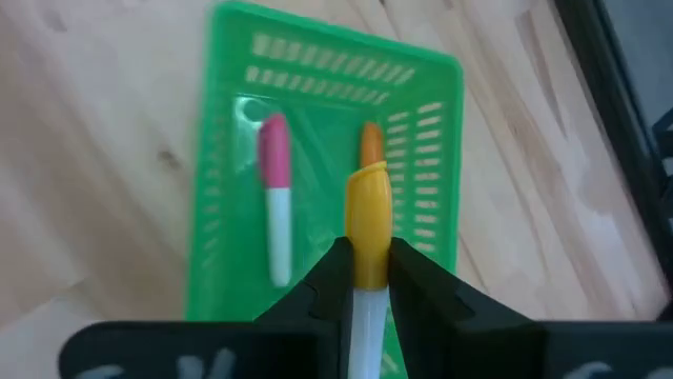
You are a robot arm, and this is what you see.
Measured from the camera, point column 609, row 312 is 28.3 centimeters away.
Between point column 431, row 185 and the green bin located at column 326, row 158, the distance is 6.0 centimeters.
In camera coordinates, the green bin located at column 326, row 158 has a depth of 19.3 centimeters.
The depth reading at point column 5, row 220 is 14.3 centimeters.
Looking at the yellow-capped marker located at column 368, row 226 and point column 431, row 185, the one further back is point column 431, row 185.
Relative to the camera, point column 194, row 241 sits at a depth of 12.0 centimeters.
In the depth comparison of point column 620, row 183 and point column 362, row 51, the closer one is point column 362, row 51.
